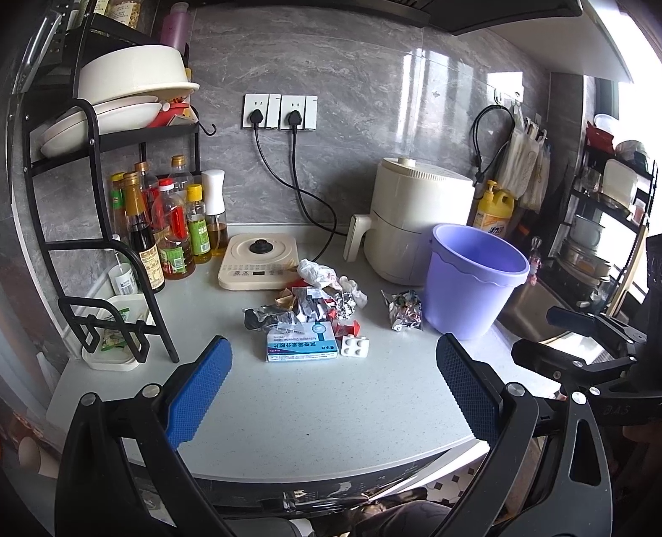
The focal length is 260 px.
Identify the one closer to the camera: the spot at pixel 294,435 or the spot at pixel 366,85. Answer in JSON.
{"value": "spot at pixel 294,435"}
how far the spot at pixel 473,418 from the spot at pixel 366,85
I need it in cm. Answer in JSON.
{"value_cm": 67.7}
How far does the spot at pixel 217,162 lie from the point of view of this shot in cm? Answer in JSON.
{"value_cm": 55.9}
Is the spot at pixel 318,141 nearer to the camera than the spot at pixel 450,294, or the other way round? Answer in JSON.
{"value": "spot at pixel 450,294"}
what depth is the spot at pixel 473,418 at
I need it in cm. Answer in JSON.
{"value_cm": 7.1}
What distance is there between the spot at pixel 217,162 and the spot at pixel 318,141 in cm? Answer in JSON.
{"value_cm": 25.8}
